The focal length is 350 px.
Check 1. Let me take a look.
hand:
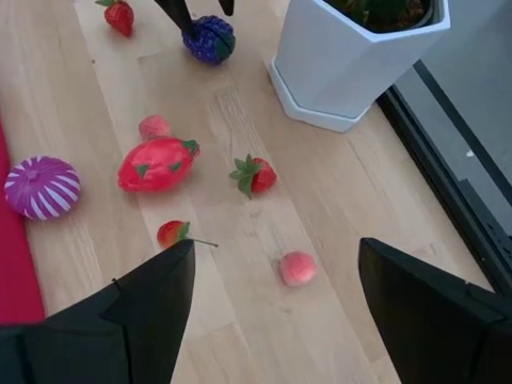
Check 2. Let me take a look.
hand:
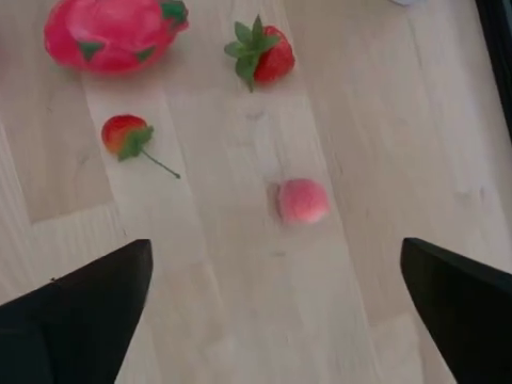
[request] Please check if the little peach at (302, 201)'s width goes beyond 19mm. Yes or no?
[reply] Yes
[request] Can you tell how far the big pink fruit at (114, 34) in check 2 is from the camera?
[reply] 175mm
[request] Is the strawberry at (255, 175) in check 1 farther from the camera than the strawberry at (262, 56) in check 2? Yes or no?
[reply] Yes
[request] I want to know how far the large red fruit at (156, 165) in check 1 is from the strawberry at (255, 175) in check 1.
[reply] 91mm
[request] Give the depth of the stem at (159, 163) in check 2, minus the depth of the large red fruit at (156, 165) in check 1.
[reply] -94mm
